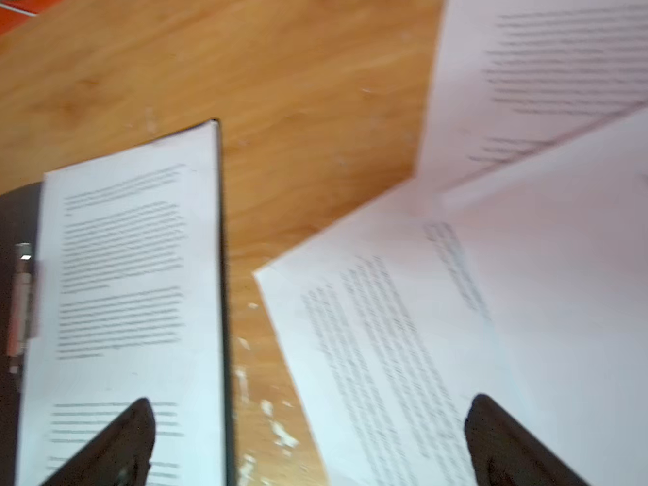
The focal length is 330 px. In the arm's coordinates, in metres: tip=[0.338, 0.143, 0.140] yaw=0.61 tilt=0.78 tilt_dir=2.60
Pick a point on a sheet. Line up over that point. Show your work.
Sheet: at (373, 303)
Going straight down, the gripper lands at: (383, 355)
Offset right in the picture ~ -0.005 m
Offset up in the picture ~ 0.030 m
Picture right, in the arm's axes = (cos(yaw), sin(yaw)) = (cos(0.61), sin(0.61)) = (0.820, 0.573)
Picture up, in the arm's axes = (-sin(yaw), cos(yaw)) = (-0.573, 0.820)
Move = offset right * picture right + offset up * picture up = -0.005 * (0.820, 0.573) + 0.030 * (-0.573, 0.820) = (-0.021, 0.022) m
New position = tip + move = (0.338, 0.143) + (-0.021, 0.022) = (0.317, 0.165) m
Distance to move = sqrt((-0.021)**2 + 0.022**2) = 0.030 m
Lined up to begin with (within 0.02 m)? 0.030 >= 0.02, so no
